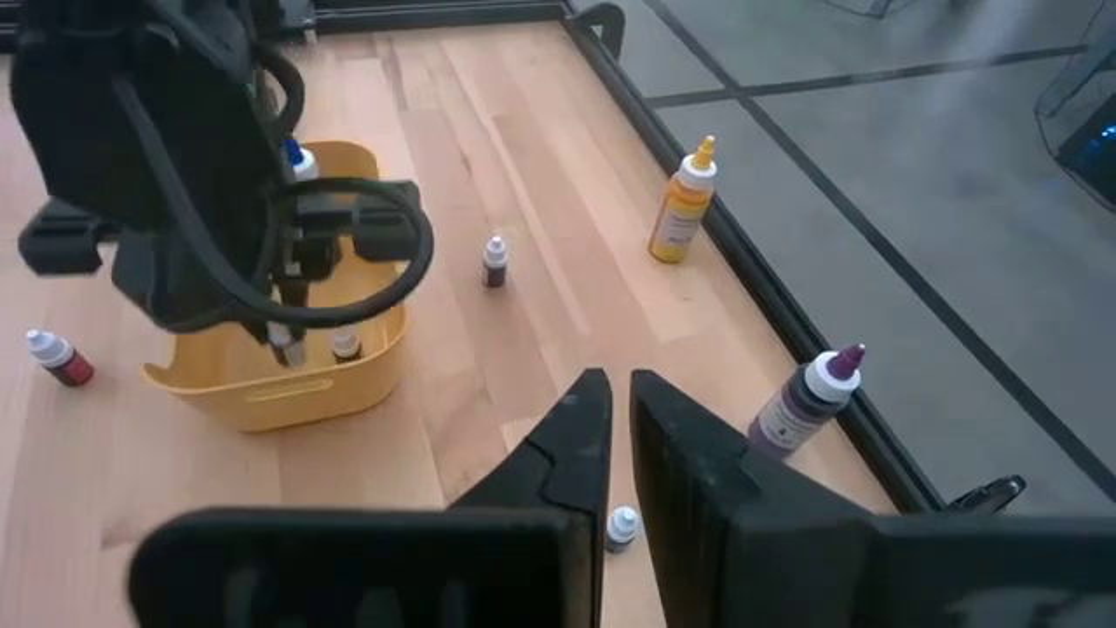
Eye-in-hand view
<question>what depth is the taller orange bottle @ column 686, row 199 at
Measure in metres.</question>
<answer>about 0.448 m</answer>
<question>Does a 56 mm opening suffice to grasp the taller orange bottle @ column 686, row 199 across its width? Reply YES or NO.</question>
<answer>YES</answer>
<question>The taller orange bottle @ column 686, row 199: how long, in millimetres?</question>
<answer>about 110 mm</answer>
